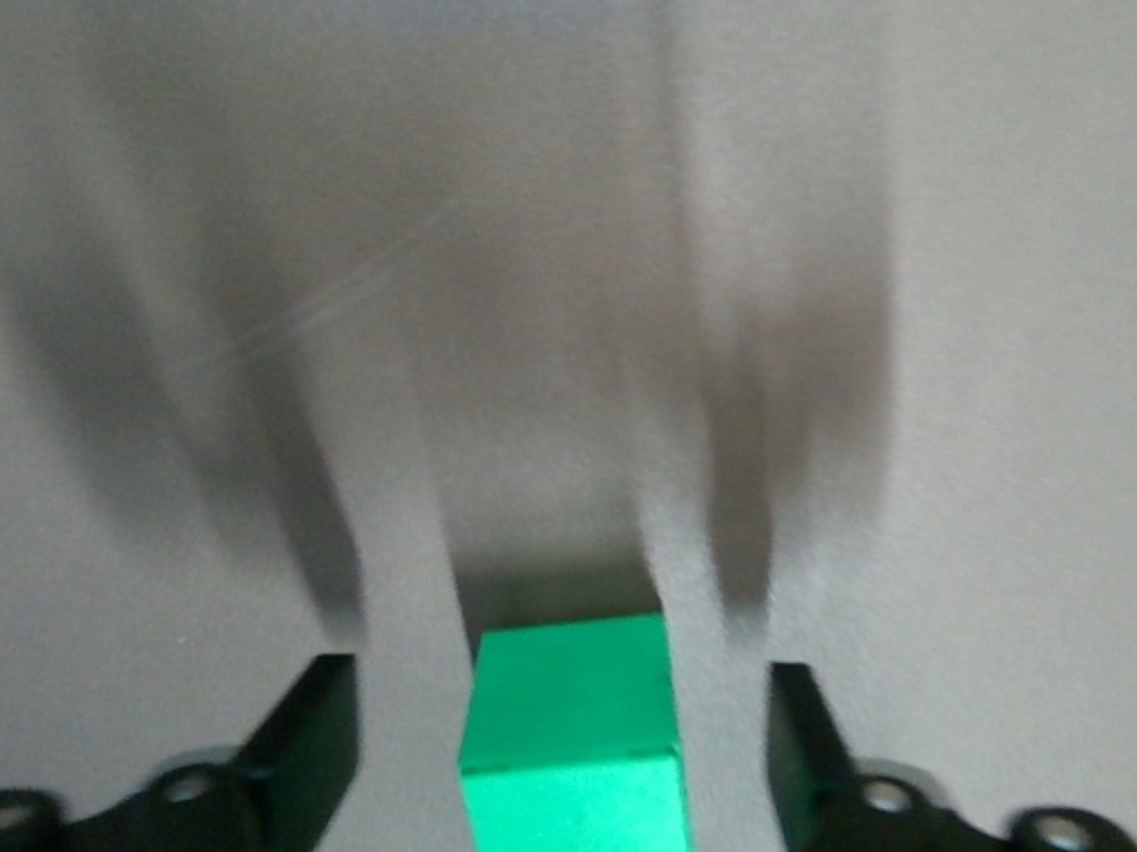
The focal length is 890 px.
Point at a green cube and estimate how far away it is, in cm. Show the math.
Location: (573, 782)
Opposite edges: (463, 785), (680, 761)
Span in the image = √((680 − 463)² + (785 − 761)²) = 218 px
Physical span ≈ 3.1 cm
Distance = focal length × physical span ÷ span in the image = 890 × 3.1 ÷ 218 = 12.7 cm
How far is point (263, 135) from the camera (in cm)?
13.6
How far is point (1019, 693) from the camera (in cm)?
16.7
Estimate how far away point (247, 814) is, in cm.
10.8
